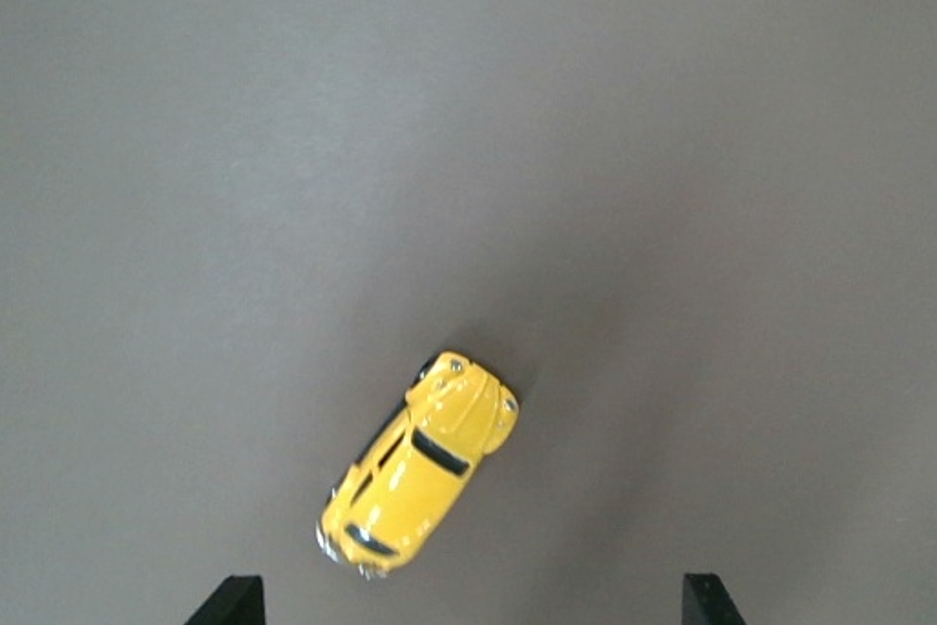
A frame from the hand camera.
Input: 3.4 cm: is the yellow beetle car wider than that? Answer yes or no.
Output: yes
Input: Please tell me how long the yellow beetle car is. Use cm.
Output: 11.1
